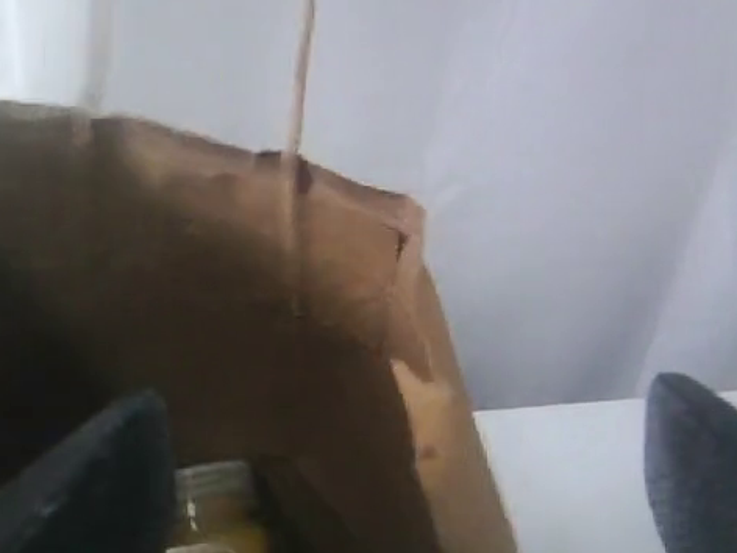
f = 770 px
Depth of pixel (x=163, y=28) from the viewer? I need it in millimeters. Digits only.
426
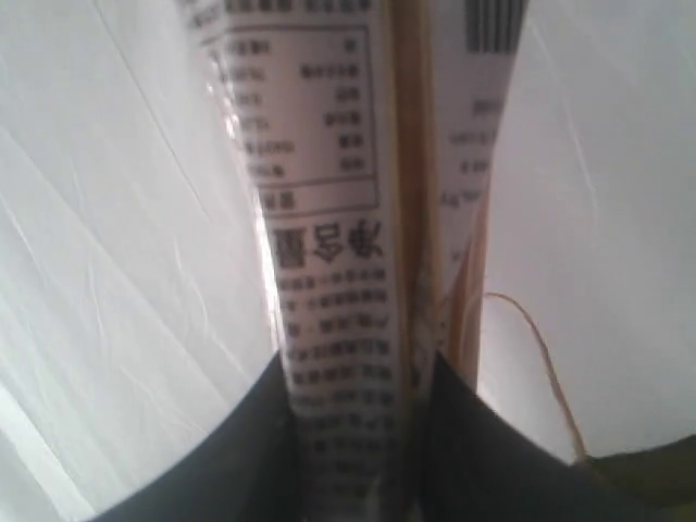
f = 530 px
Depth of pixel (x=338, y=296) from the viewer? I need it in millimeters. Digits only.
81
